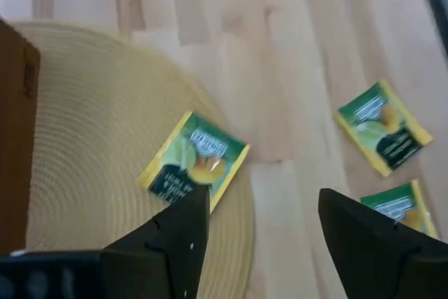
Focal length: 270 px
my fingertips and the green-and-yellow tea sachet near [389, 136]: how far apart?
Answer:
19.3 cm
